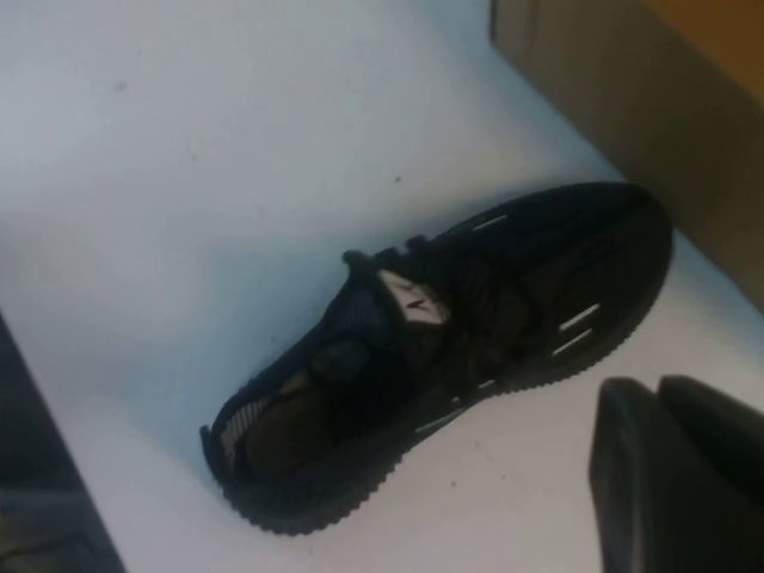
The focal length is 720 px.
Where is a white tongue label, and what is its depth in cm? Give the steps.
Position in the image: (420, 307)
Edge pixels: (387, 270), (434, 323)
Apparent size = √((434 − 387)² + (323 − 270)²) = 71 px
True size ≈ 3.5 cm
Distance = focal length × true size / apparent size = 720 × 3.5 / 71 = 35.5 cm
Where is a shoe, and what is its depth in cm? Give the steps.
Position in the image: (507, 303)
Edge pixels: (210, 467), (651, 197)
Apparent size = √((651 − 210)² + (467 − 197)²) = 517 px
True size ≈ 26.0 cm
Distance = focal length × true size / apparent size = 720 × 26.0 / 517 = 36.2 cm
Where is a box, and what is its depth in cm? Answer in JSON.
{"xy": [659, 78], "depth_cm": 33.2}
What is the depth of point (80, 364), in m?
0.403
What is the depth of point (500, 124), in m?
0.452
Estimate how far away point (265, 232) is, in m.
0.430
